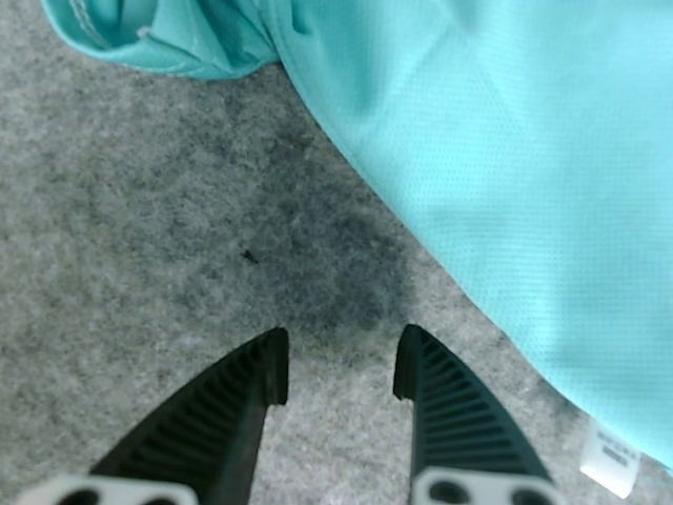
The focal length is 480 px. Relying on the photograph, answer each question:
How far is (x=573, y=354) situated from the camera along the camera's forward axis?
13.5cm

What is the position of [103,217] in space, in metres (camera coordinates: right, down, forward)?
(-0.061, -0.008, 0.131)

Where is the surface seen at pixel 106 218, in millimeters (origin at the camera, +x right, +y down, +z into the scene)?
(-61, -8, 131)

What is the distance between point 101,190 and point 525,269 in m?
0.120

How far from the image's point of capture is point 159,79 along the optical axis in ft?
0.435

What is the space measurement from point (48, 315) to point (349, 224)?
85mm

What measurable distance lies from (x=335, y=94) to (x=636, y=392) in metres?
0.120

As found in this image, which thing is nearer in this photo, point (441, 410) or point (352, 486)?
point (441, 410)

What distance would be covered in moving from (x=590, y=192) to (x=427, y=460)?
0.097m

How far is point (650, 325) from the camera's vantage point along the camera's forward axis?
13.8 cm

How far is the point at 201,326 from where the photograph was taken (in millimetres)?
132

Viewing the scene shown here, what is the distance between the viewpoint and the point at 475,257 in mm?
135

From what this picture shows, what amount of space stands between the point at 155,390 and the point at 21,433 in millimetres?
37

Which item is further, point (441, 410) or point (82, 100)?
point (82, 100)

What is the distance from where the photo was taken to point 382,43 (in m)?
0.133

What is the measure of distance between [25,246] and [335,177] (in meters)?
0.086

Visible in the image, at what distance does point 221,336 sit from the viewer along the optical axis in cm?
13.2

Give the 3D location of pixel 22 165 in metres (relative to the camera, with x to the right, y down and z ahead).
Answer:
(-0.083, -0.022, 0.130)

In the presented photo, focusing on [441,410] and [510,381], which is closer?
[441,410]

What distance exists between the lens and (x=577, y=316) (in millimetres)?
136

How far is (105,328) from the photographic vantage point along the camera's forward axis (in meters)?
0.130
